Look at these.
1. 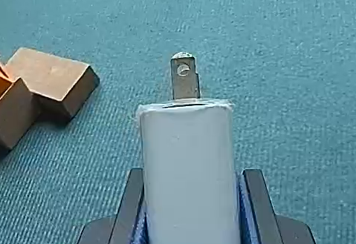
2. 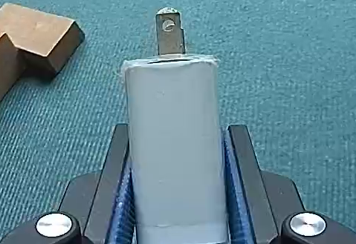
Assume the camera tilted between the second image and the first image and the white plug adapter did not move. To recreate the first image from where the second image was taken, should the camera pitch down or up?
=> up
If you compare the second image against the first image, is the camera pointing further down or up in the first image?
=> up
